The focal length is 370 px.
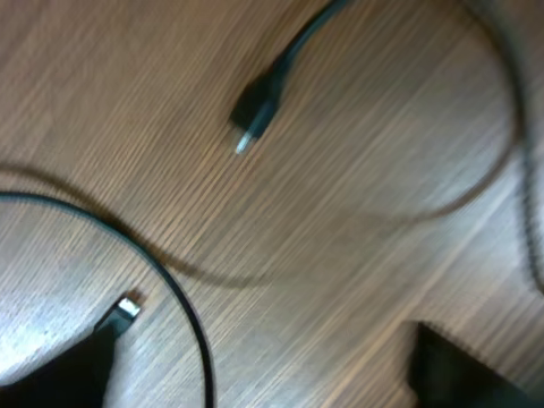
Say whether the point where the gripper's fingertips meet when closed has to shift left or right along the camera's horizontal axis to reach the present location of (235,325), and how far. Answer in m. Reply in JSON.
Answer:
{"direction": "left", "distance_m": 0.021}

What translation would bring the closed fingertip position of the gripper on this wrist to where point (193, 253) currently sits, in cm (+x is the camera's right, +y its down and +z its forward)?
(-4.4, -0.7, 11.3)

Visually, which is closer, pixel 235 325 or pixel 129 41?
pixel 129 41

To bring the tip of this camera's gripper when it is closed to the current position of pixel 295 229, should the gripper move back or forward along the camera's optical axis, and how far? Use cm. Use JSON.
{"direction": "forward", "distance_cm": 11.5}

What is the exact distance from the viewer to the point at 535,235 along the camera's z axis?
0.719 feet

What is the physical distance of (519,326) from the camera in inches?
8.98

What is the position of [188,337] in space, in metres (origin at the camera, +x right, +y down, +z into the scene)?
(-0.049, 0.078, 0.215)

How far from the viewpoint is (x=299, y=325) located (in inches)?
8.61

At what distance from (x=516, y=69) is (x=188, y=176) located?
0.626 feet

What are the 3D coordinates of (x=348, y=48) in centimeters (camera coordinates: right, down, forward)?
(4.1, -8.3, 19.6)

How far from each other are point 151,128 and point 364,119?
11.6 centimetres

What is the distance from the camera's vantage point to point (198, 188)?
20.3 centimetres

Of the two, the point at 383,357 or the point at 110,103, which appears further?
the point at 383,357

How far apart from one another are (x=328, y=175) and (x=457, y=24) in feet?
0.35

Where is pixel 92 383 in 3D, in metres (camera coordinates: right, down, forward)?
(-0.036, 0.036, 0.073)

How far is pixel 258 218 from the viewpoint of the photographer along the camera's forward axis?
20.7 cm

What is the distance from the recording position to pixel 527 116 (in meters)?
0.21

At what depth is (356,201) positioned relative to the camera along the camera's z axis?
0.21 meters

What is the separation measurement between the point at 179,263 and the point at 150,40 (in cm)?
12.1

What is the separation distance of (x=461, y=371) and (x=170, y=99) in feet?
0.58

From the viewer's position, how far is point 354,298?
0.715ft

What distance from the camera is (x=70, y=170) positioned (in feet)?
0.65

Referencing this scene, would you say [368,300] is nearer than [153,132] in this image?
No

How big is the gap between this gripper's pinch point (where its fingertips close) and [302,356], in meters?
0.14

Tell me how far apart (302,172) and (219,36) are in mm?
84
